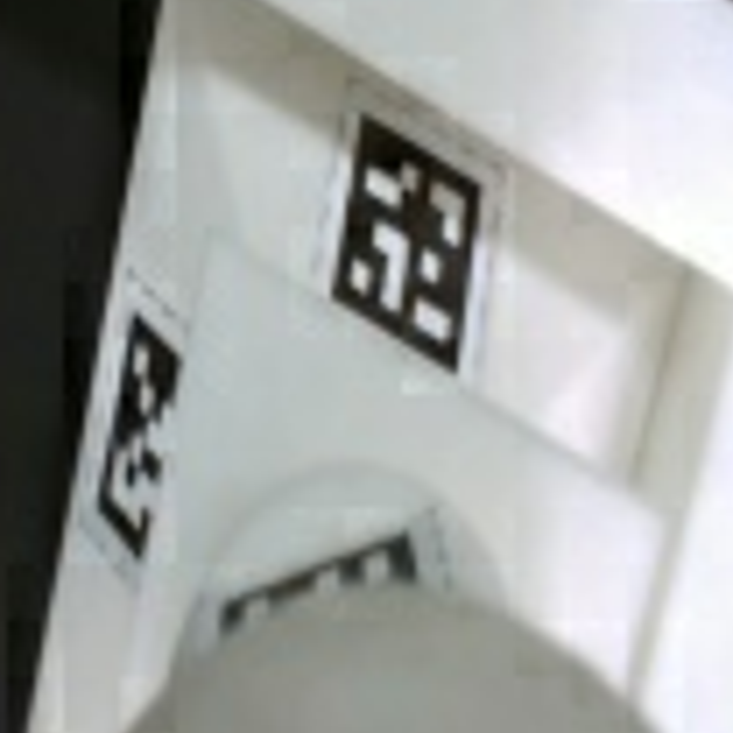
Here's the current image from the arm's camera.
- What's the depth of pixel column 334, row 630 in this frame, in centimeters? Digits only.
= 7.5
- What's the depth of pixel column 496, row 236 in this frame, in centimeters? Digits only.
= 17.8
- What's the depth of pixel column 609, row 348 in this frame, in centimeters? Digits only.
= 18.2
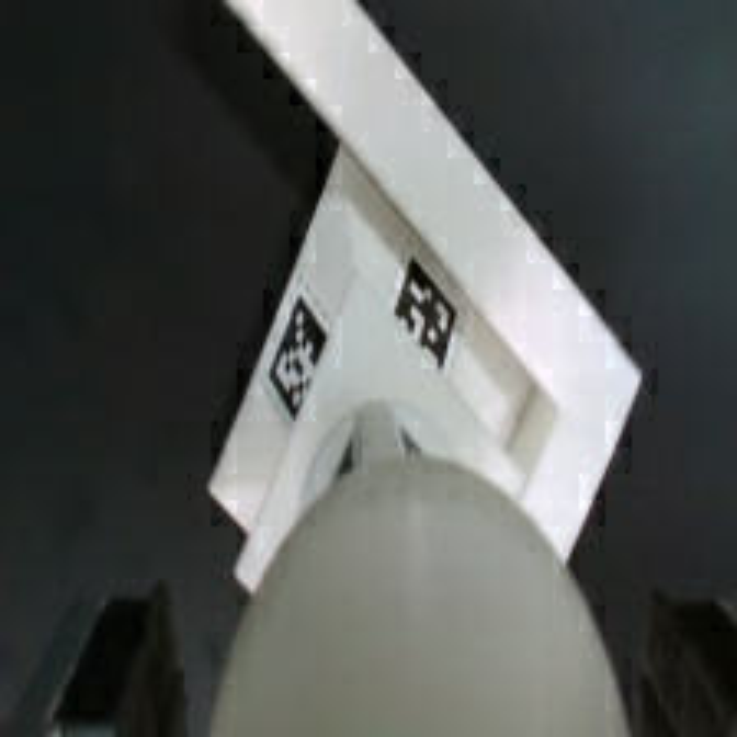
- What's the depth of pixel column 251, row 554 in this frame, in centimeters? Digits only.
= 13.9
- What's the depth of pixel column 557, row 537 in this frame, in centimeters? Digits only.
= 17.5
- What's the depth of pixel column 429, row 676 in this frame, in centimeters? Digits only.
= 6.5
